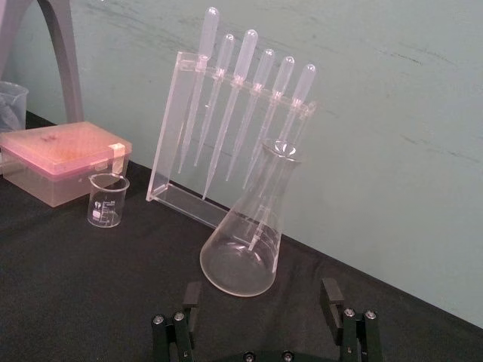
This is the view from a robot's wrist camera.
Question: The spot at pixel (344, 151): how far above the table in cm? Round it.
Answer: 8

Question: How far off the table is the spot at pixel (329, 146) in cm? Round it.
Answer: 8

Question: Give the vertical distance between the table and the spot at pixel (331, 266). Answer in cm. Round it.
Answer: 0

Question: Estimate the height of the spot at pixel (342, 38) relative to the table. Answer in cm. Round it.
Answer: 27

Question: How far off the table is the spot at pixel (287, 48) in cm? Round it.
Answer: 23

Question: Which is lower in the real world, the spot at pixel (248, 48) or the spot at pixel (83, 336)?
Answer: spot at pixel (83, 336)

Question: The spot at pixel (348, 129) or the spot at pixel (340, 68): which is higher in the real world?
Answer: spot at pixel (340, 68)

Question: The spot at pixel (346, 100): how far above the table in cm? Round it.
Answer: 17

